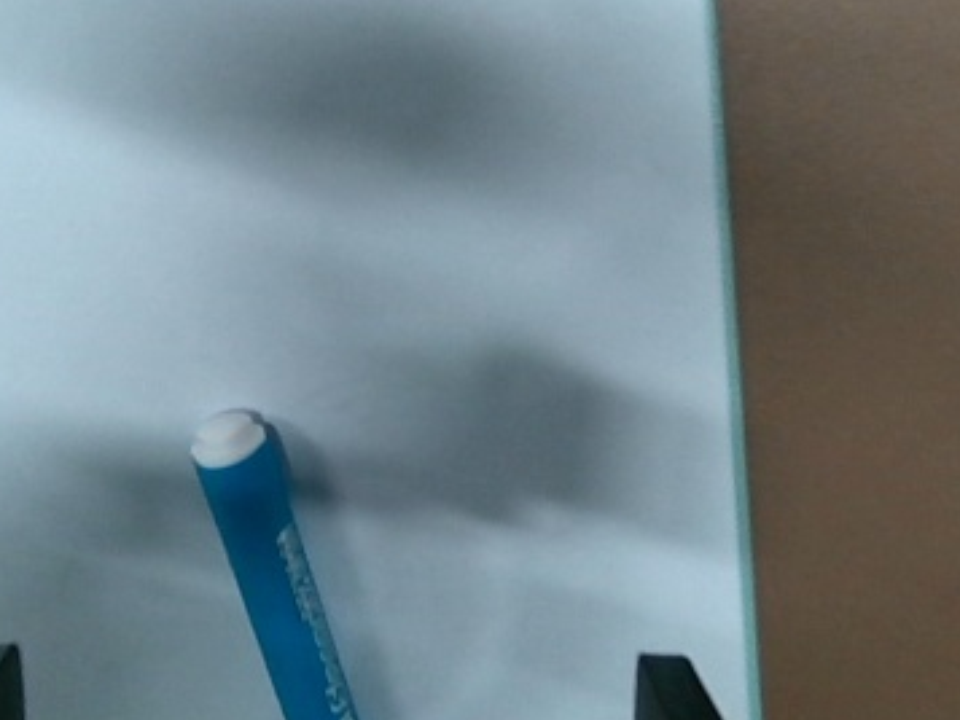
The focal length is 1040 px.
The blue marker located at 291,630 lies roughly 5 cm from the fingertips.
